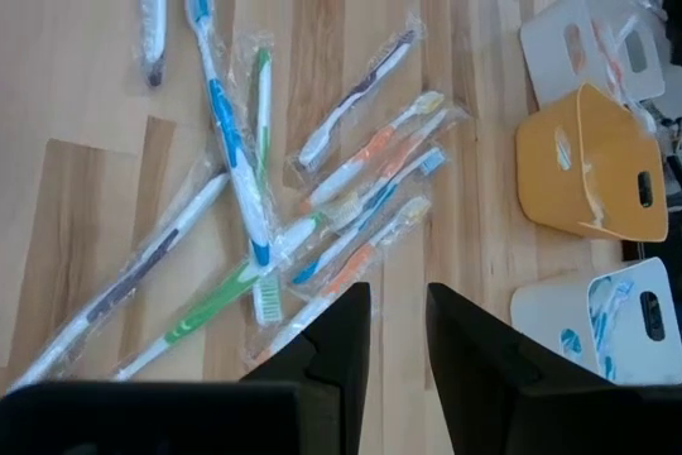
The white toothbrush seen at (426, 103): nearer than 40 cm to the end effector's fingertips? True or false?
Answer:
true
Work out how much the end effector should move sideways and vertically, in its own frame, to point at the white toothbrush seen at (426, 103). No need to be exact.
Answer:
right: 5 cm and up: 3 cm
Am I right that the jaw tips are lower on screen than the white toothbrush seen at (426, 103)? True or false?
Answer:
true
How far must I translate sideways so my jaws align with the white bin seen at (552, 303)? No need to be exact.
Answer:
right: 17 cm
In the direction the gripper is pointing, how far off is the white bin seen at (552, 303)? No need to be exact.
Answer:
23 cm
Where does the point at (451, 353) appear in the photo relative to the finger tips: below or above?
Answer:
below
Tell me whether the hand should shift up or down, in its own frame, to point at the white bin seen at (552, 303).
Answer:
down
